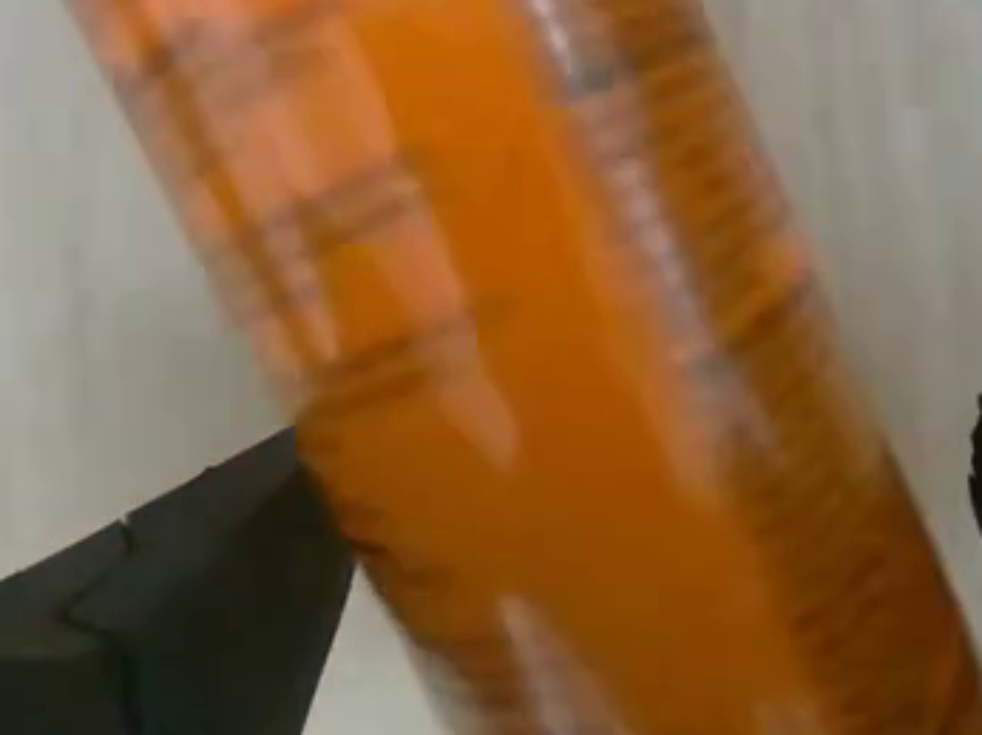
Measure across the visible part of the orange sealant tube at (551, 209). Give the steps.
Physical span ≈ 4.4 cm
Edges: (263, 359), (744, 110)
Span in pixels = √((744 − 263)² + (359 − 110)²) = 542 px
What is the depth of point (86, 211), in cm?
10.6
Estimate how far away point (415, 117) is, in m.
0.064
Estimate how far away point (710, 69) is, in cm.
7.5
